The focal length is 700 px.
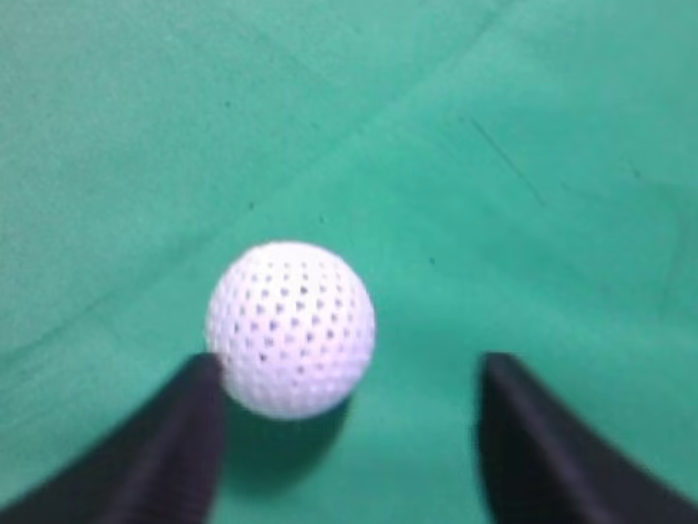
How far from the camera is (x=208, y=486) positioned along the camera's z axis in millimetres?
110

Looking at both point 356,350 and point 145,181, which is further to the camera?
point 145,181

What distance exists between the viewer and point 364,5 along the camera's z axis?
199 mm

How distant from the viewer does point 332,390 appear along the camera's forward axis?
6.30 inches

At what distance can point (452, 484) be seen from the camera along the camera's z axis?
0.198 m

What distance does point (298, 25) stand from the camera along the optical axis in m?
0.198

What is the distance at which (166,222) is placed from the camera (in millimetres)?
196

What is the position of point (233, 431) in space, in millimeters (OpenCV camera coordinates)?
(-32, 46, 196)

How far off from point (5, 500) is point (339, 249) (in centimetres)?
11.2

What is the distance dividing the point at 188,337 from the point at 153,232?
0.031 m

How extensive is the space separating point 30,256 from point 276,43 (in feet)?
0.297

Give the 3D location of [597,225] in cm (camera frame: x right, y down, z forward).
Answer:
(7.0, -1.0, 20.0)

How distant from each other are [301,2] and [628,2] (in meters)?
0.094

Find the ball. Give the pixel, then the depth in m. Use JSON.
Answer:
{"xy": [291, 330], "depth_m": 0.155}

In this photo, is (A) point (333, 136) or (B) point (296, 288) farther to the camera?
(A) point (333, 136)

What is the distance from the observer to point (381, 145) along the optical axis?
198 millimetres

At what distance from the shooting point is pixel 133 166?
196 mm
